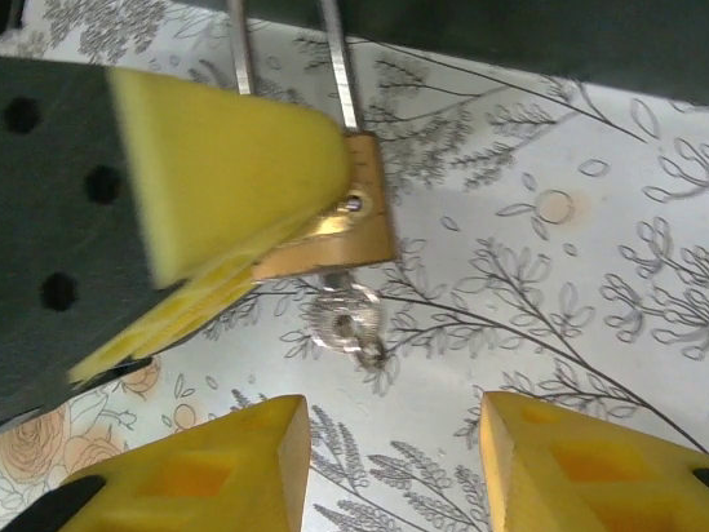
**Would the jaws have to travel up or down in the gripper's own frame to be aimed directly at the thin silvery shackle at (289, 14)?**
up

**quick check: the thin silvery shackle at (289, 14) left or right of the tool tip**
left

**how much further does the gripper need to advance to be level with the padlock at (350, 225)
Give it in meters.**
0.018 m

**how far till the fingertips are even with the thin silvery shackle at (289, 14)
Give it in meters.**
0.112 m

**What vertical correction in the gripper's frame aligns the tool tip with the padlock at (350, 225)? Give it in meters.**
up 0.031 m

